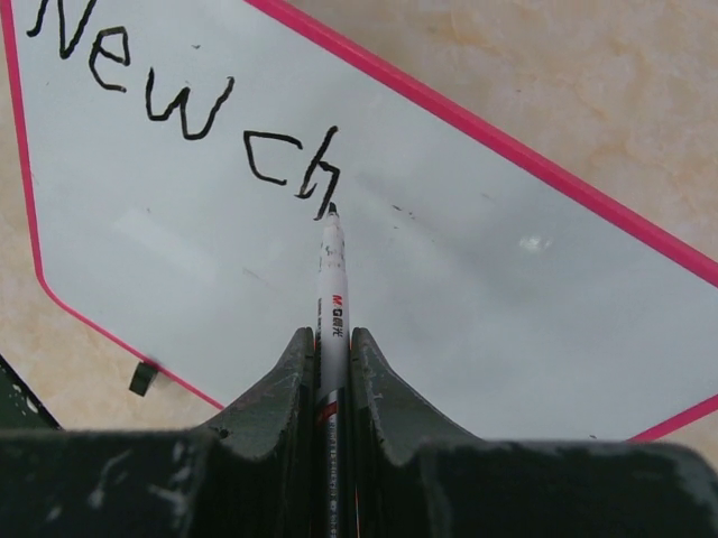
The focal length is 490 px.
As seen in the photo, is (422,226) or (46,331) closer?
(422,226)

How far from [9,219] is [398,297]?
34.6cm

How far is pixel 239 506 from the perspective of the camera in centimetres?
3.7

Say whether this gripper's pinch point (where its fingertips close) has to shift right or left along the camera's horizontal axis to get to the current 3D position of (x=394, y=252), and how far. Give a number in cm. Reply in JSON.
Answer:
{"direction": "right", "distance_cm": 2.2}

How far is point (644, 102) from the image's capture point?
0.399 m

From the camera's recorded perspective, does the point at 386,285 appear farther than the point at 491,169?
Yes

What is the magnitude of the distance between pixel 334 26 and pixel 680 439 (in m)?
0.438

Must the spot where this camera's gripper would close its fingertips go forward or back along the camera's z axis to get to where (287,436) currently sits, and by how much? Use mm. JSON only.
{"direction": "back", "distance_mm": 79}

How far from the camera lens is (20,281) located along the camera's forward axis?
384mm

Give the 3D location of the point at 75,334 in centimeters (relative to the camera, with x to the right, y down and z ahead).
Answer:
(-22.8, 5.3, 38.3)

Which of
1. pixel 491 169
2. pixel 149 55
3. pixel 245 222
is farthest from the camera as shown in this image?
pixel 245 222

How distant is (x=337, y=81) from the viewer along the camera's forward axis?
0.177 meters

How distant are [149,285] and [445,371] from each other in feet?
0.612

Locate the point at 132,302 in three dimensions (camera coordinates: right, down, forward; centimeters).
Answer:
(-15.0, 2.2, 31.7)

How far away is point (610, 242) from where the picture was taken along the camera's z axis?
175mm

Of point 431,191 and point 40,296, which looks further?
point 40,296

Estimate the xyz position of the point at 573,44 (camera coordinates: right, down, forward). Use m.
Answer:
(0.177, -0.185, 0.400)

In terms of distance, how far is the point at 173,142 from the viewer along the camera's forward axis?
0.730 feet

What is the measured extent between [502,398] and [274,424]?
7.46 inches

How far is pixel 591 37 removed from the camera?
1.314ft

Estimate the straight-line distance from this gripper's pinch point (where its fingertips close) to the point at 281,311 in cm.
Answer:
12.2

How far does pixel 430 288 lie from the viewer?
0.216m

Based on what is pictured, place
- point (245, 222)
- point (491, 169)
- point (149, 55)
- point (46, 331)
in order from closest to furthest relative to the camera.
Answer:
point (491, 169) → point (149, 55) → point (245, 222) → point (46, 331)

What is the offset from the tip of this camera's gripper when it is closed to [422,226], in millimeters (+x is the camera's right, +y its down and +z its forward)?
(32, -39, 51)

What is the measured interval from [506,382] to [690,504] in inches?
8.28

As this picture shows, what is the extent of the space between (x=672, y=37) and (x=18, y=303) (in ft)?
1.895

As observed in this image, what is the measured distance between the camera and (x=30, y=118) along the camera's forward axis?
24.7 cm
